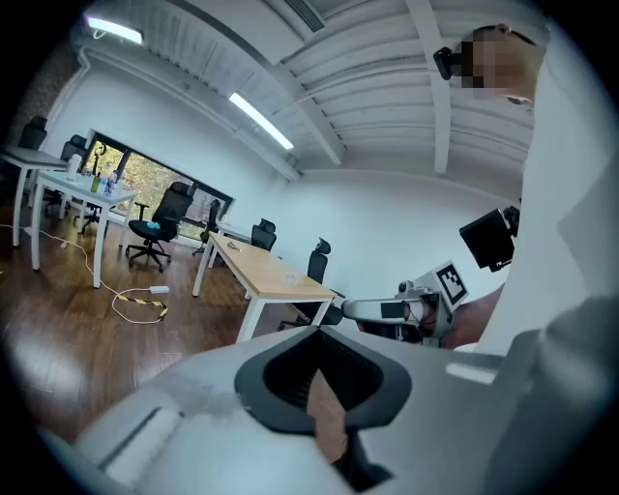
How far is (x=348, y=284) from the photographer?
1951mm

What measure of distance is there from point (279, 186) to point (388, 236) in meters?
2.66

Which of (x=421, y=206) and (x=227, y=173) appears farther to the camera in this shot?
(x=227, y=173)

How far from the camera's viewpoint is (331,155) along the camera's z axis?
2233 mm

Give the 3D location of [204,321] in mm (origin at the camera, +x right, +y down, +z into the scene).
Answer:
(-982, 647, 1078)

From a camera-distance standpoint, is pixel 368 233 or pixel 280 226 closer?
pixel 368 233

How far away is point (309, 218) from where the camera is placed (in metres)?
2.62

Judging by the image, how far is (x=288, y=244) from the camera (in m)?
2.74

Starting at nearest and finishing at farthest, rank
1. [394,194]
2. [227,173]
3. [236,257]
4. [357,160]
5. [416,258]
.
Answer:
[236,257], [416,258], [394,194], [357,160], [227,173]

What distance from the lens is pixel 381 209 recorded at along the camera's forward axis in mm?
1903

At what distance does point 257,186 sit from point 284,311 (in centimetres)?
282.4

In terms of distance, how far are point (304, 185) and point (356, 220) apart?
1517 millimetres

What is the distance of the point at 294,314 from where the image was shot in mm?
2034

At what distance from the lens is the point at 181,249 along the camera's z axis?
7.059ft

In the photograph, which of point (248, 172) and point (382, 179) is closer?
point (382, 179)

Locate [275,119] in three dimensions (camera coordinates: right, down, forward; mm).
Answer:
(-682, -2419, 2104)

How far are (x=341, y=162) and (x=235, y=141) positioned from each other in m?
2.25

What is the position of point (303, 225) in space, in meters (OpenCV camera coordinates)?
(-0.168, -0.461, 2.654)

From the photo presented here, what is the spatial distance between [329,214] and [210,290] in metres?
2.09

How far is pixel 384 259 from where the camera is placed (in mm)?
1749

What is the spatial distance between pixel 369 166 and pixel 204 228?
11.340ft

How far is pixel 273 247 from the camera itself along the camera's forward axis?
2.94m

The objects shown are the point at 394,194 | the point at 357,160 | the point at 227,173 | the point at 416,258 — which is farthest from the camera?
the point at 227,173
